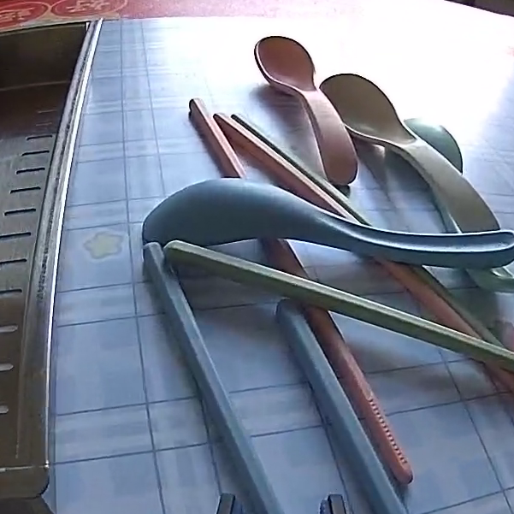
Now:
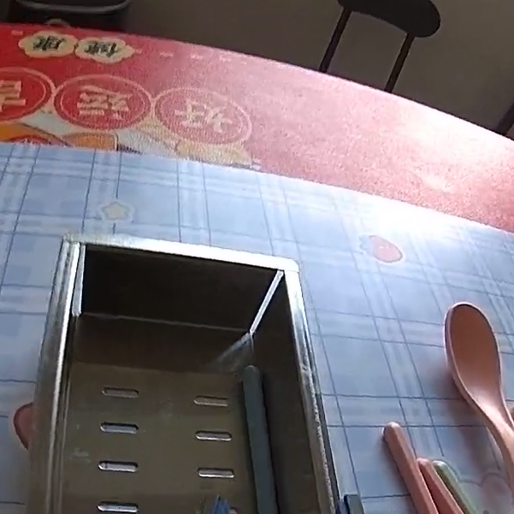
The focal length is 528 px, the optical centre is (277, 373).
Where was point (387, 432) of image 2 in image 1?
[191, 105]
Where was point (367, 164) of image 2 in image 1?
[226, 5]
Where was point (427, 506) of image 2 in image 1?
[216, 133]
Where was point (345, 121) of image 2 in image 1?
out of view
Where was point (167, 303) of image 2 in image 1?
[22, 69]
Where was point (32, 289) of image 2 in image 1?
out of view
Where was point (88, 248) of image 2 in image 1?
out of view
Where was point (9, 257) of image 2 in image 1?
out of view
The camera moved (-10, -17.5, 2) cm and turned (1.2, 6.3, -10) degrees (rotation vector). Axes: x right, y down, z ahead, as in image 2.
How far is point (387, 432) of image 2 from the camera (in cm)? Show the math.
Match in image 1: (191, 105)
Lens distortion: too large to triangulate
Depth by eye: about 23.4 cm
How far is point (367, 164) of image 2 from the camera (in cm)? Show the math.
Match in image 1: (226, 5)
Lens distortion: too large to triangulate
Depth by eye: about 37.8 cm
